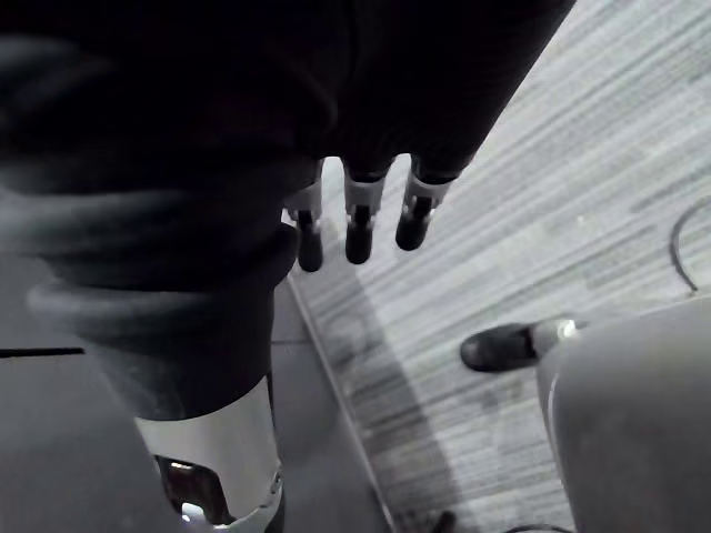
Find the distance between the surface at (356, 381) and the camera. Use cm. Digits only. 66.5
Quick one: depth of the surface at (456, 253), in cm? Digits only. 58.2
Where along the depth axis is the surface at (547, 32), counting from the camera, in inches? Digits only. 2.5
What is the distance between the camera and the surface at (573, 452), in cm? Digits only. 14.2
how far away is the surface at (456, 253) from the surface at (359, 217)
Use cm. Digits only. 47.1
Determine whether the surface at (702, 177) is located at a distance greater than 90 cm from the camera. nope
